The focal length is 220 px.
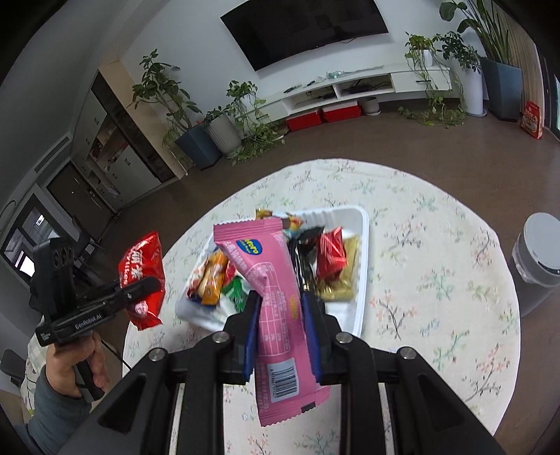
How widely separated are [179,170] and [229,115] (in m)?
1.20

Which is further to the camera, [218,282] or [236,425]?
[218,282]

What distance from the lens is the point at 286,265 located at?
0.12 m

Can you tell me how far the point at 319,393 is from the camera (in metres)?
0.10

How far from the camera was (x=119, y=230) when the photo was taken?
9.292 ft

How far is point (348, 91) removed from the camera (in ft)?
4.58

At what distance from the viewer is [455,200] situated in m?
0.21

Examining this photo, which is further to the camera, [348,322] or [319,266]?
[319,266]

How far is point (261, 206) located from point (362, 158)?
100.9 cm

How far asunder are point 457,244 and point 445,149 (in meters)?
1.15

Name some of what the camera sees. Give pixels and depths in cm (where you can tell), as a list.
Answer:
- red candy [331, 257]: 21.9 cm
- pink snack packet [273, 301]: 10.7 cm
- grey bin [541, 252]
- orange packet [214, 277]: 27.3 cm

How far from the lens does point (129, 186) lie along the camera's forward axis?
3.08 m

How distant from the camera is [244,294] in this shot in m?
0.25

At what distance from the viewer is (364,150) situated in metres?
1.18

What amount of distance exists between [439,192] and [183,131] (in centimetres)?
259.0

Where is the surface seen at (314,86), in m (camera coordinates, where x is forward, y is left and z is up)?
(1.400, -0.278, 1.282)

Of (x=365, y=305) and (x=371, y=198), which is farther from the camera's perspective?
(x=371, y=198)

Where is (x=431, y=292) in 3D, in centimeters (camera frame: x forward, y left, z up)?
(17.1, -15.0, -4.9)
